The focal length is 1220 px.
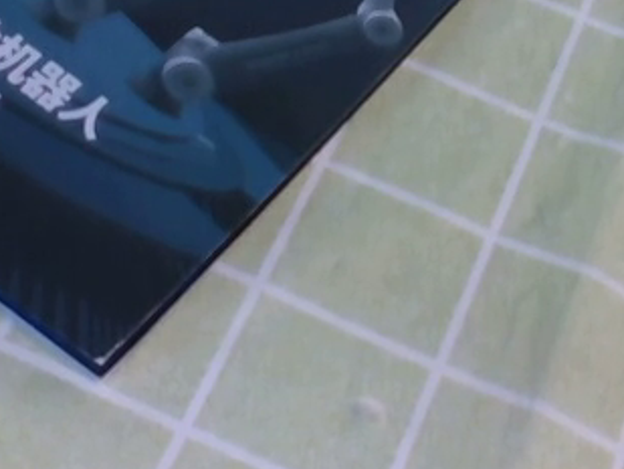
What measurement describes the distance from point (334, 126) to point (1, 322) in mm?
96

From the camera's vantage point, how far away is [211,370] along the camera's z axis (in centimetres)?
28.7

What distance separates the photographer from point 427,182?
0.318 m

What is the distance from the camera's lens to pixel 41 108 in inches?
12.03

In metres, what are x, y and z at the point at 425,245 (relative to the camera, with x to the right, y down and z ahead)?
(0.029, 0.003, 0.309)

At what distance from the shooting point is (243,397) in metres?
0.285

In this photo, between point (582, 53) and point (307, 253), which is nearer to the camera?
point (307, 253)

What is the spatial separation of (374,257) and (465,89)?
59 millimetres

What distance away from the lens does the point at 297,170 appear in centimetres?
31.2

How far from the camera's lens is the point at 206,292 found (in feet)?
0.969

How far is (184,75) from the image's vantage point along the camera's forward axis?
0.316 m

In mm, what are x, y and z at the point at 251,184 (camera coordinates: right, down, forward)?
(-15, -12, 307)

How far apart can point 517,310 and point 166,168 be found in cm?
9.4

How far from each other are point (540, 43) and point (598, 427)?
111 millimetres

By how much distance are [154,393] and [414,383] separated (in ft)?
0.200

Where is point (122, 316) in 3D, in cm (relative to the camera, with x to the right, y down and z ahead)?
(-4.4, 1.9, 28.7)

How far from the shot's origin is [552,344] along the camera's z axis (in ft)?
0.990

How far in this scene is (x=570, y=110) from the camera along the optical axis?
334 millimetres

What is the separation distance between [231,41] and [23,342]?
96 millimetres

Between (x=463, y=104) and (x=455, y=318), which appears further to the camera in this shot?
(x=463, y=104)

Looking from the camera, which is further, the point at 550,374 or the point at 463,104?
the point at 463,104
